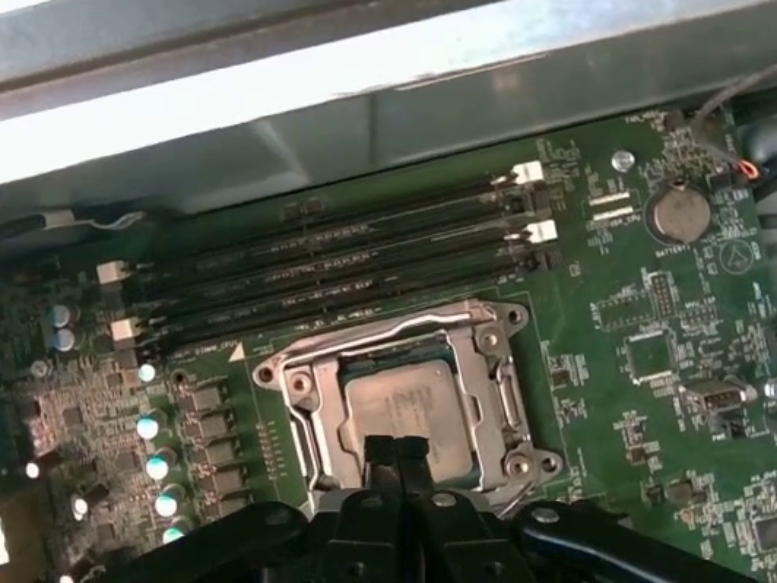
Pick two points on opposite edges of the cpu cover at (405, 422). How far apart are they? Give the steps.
True span ≈ 8.3 cm
Endpoints: (297, 448), (521, 396)
Span in pixels = sqrt((521 - 297)^2 + (448 - 396)^2) = 230 px
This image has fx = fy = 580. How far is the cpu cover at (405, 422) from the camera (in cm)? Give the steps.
Distance = focal length * true span / span in pixels = 580 * 8.3 / 230 = 20.9 cm
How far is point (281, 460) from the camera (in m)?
0.21
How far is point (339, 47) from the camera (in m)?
0.07
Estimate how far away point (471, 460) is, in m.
0.20
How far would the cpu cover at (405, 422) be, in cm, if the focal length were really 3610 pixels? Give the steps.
Distance = focal length * true span / span in pixels = 3610 * 8.3 / 230 = 130.3 cm
